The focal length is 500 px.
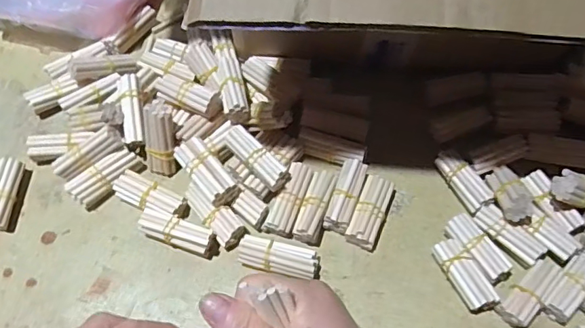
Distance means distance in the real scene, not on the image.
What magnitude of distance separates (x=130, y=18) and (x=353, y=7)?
0.928ft

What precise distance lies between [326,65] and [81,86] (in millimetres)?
217

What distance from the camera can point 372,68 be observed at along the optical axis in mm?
430

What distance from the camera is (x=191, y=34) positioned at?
0.477 m

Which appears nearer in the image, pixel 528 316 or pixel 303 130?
pixel 528 316

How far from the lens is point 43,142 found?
0.409m

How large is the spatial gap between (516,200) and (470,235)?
40 millimetres

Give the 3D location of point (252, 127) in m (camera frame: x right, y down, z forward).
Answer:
(-0.033, -0.030, 0.412)

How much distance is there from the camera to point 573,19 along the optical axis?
0.879 feet

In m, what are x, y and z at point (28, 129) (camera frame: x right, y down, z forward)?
(-0.231, -0.031, 0.440)

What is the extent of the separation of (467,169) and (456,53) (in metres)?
0.103

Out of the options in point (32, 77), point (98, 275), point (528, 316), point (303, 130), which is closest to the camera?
point (528, 316)

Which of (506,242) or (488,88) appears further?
(488,88)

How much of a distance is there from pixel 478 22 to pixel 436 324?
0.204 m

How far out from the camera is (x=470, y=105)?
42.8 centimetres

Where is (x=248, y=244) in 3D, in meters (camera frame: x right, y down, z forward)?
(-0.032, 0.058, 0.363)

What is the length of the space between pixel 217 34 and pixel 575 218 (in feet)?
1.097

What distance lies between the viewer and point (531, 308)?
33.5 centimetres

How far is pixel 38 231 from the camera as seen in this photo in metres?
0.392

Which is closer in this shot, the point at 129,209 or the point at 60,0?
the point at 129,209

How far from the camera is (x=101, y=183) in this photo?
1.296 ft

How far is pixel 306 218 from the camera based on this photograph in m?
0.373

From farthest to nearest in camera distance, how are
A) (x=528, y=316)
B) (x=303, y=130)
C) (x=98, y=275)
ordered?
(x=303, y=130) → (x=98, y=275) → (x=528, y=316)
